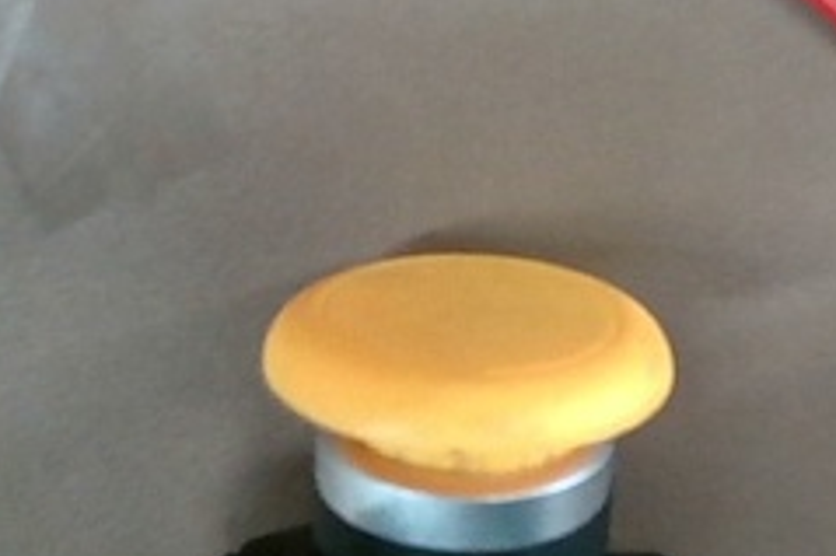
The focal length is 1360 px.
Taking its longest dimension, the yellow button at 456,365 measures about four centimetres.
